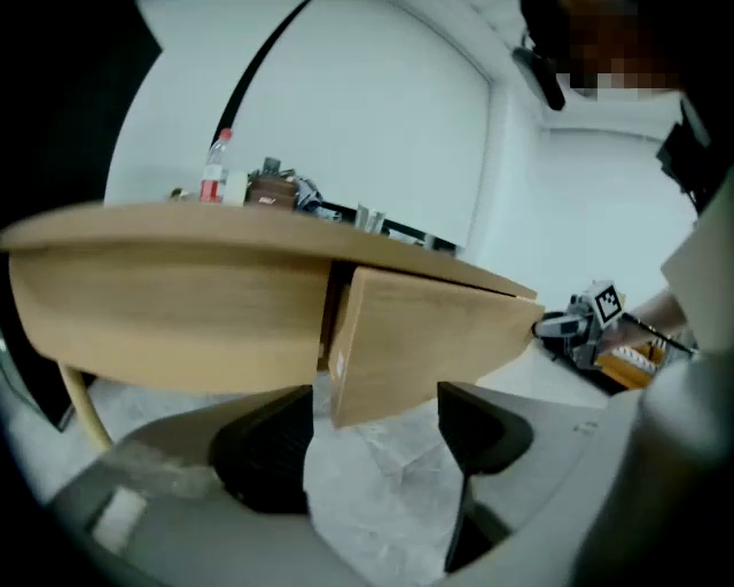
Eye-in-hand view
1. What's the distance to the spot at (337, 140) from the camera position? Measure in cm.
It's 71.0 cm away.
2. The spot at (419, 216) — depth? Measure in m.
Its depth is about 1.033 m.
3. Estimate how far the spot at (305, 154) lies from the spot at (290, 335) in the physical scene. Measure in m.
Around 0.981 m, point to point.
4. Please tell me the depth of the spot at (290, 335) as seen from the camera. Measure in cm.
About 10.5 cm.
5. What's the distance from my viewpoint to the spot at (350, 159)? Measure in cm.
About 77.5 cm.
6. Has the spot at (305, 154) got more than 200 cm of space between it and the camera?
No.
